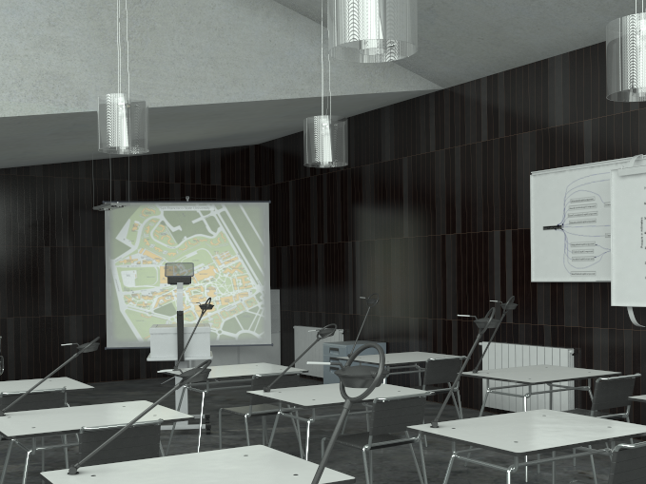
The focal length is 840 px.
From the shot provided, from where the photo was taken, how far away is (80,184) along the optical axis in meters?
10.7

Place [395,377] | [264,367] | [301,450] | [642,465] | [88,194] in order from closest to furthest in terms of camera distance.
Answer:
1. [642,465]
2. [301,450]
3. [264,367]
4. [395,377]
5. [88,194]

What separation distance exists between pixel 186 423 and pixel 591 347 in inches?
138

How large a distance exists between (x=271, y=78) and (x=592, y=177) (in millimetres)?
2923

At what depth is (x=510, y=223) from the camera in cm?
795

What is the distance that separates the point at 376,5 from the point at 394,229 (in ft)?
20.4

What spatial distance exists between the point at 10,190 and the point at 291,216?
3569 millimetres

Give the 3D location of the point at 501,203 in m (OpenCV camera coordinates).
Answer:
(1.69, -0.36, 8.05)

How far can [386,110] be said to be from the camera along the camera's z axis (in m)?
9.62

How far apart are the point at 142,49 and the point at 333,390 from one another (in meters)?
3.55

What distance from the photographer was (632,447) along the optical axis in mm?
3169

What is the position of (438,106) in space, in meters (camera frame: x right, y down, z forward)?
(1.19, -1.41, 8.88)

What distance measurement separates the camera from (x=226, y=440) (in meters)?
6.83

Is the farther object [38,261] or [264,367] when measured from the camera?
[38,261]

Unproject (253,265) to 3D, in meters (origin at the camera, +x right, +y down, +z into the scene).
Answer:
(-0.86, 0.30, 10.44)

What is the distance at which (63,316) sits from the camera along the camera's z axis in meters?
10.5

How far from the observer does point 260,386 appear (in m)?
5.62

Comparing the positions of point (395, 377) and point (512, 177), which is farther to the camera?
point (395, 377)

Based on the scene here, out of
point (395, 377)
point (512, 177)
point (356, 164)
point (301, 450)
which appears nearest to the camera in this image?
point (301, 450)

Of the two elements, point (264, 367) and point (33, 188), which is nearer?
point (264, 367)

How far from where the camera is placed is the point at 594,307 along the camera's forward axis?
7.12m

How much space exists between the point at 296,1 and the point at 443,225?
269cm

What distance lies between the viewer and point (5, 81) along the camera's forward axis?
643 centimetres
